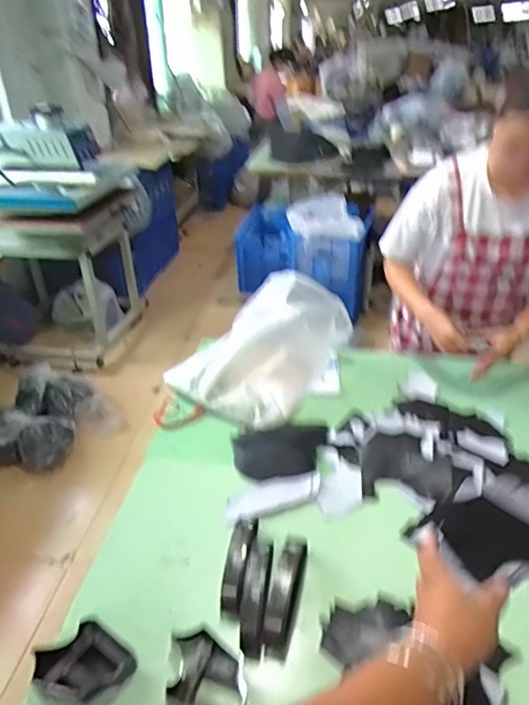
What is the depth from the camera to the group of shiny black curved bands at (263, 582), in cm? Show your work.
Edge pixels: (269, 539), (246, 658)
Real size across the line of sight ≈ 20.2 cm
Apparent size = √((269 − 246)² + (658 − 539)²) = 121 px
Focal length ≈ 510 px
Distance from the camera = focal length × real size / apparent size = 510 × 20.2 / 121 = 85.1 cm
